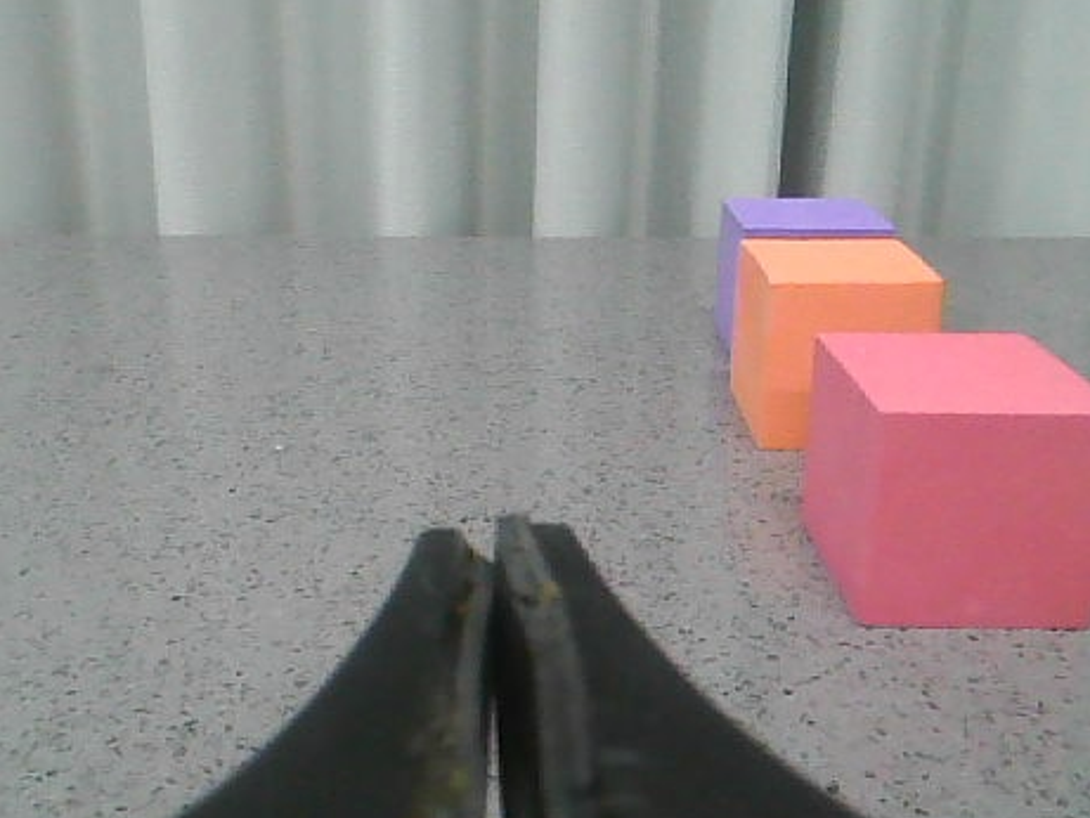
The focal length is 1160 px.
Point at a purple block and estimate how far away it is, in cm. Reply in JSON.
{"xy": [748, 216], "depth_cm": 49.8}
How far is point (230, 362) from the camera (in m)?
0.498
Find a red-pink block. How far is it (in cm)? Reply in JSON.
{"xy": [963, 450], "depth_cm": 28.7}
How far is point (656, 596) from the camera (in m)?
0.318
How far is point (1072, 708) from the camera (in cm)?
27.2
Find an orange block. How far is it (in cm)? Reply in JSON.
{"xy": [805, 287], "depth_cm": 39.1}
